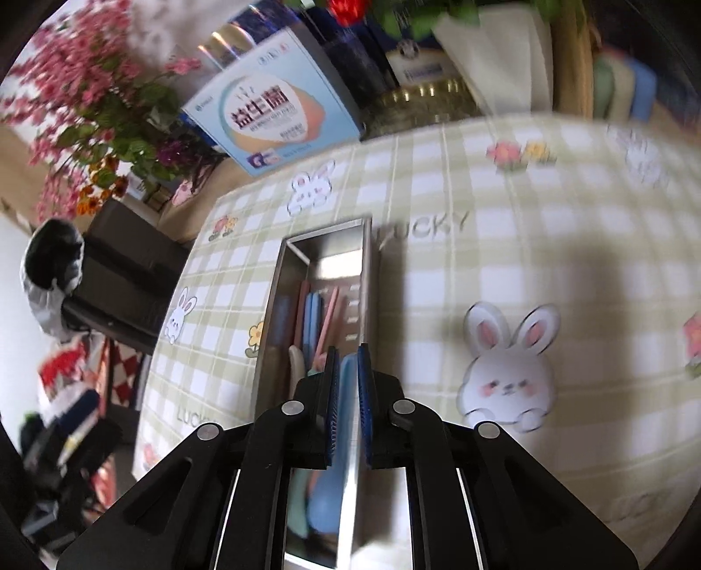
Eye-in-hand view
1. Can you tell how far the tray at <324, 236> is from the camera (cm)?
25.2 centimetres
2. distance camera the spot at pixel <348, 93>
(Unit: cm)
39.0 centimetres
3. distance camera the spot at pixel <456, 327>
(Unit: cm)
19.0 centimetres
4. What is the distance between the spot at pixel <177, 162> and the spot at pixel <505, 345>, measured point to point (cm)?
95.6 centimetres
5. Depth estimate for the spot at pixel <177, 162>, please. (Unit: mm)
682 millimetres
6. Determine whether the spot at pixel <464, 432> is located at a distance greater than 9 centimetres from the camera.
no
